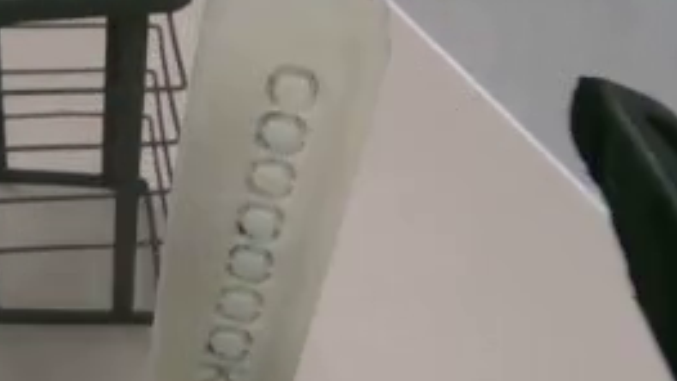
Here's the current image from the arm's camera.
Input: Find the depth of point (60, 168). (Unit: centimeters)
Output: Point (60, 168) sits 54.3 cm from the camera.
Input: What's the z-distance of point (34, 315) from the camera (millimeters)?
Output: In this image, the depth of point (34, 315) is roughly 447 mm.
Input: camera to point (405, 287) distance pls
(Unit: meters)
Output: The range from the camera to point (405, 287) is 0.578 m.
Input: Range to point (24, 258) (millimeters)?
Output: Along the camera's viewing axis, point (24, 258) is 475 mm out.
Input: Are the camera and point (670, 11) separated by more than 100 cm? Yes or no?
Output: No.
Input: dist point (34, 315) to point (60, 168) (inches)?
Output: A string stretched from point (34, 315) to point (60, 168) would measure 5.1 in.
